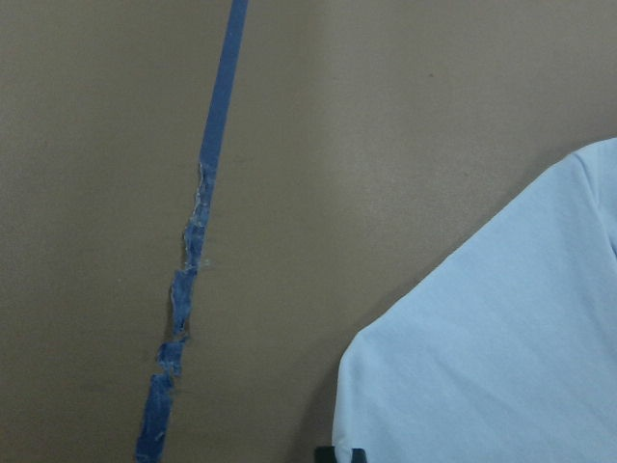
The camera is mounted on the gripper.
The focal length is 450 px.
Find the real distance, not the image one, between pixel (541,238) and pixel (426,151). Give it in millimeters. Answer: ~74 mm
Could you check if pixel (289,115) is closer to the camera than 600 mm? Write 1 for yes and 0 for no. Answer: 1
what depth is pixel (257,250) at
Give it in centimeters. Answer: ~21.0 cm
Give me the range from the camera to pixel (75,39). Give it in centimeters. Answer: ~25.6 cm
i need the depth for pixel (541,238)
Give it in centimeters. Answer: ~22.9 cm
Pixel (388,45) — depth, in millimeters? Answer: ~281 mm
